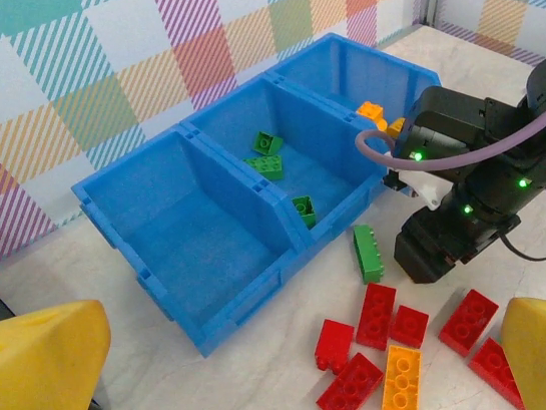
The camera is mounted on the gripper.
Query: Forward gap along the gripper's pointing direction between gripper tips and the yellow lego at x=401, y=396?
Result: 16.8 cm
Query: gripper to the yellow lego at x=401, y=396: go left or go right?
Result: right
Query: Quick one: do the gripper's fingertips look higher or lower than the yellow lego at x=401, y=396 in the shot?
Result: higher
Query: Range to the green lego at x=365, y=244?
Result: 46.7 cm
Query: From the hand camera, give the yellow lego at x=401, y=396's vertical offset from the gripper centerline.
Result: down by 27.6 cm
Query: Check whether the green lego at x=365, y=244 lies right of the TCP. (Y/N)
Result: Y
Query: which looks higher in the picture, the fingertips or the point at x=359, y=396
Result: the fingertips
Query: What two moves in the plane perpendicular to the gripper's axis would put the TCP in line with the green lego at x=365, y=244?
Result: right by 7.6 cm, down by 20.9 cm
